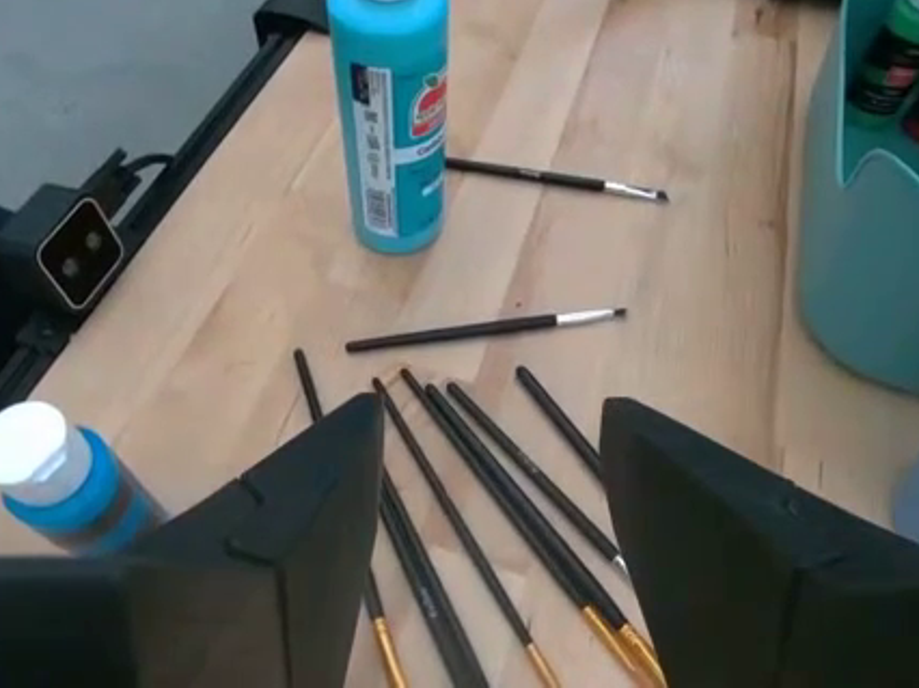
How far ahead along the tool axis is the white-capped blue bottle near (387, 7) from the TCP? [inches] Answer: 7.8
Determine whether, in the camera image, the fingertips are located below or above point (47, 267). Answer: below
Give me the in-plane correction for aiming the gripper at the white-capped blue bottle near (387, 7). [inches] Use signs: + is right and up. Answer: (-1.3, 2.7)
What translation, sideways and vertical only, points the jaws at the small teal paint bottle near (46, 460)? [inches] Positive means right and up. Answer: (-5.0, -2.3)
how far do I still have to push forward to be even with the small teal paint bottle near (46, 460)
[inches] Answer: 3.1
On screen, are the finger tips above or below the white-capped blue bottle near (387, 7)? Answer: below
